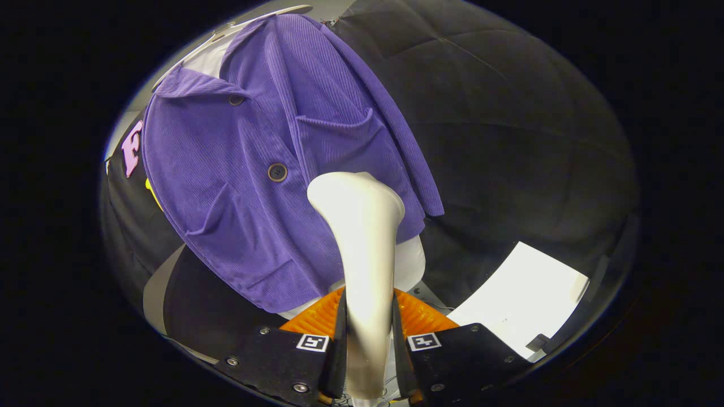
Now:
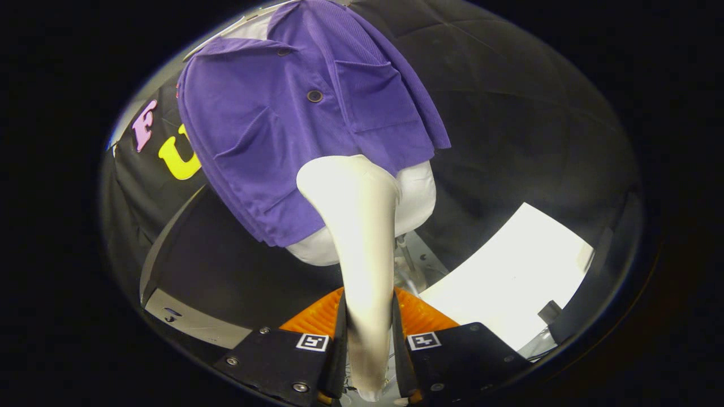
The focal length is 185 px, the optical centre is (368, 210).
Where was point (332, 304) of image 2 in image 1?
on the gripper
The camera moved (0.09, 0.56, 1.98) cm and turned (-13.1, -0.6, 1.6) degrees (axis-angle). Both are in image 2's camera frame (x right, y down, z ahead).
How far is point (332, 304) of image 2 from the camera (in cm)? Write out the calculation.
In image 1: it moves with the camera, so can't triangulate
Estimated depth: about 11.3 cm
